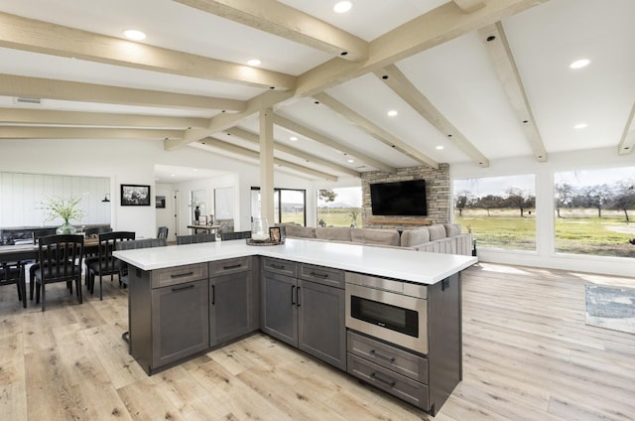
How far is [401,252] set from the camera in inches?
109

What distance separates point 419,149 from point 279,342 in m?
5.58

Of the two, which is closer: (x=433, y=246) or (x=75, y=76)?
(x=75, y=76)

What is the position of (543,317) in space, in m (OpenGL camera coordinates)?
(2.70, -1.28, -3.66)

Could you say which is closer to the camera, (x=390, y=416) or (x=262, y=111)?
(x=390, y=416)

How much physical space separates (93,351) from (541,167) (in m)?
8.38

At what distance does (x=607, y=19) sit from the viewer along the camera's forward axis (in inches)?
103

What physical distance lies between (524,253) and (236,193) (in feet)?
25.6

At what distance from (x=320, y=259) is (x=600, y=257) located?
6.71 meters

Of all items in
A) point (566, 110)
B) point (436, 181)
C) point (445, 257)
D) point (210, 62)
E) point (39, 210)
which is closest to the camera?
point (445, 257)

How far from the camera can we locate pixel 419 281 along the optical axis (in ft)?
6.02

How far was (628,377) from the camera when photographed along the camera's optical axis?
7.75 feet

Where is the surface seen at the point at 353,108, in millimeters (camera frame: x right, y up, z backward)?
(598, 1678, -5051)

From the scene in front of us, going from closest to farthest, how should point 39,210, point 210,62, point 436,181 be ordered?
point 210,62
point 39,210
point 436,181

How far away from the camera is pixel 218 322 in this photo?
2752 mm

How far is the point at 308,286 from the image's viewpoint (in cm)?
254

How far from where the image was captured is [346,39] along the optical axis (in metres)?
2.82

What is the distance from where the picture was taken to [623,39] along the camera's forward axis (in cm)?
287

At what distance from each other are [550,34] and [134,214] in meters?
7.98

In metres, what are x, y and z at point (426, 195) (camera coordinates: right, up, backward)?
(3.01, 0.43, -8.48)

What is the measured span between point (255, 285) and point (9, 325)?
3005mm

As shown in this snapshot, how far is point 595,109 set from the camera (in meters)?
4.39
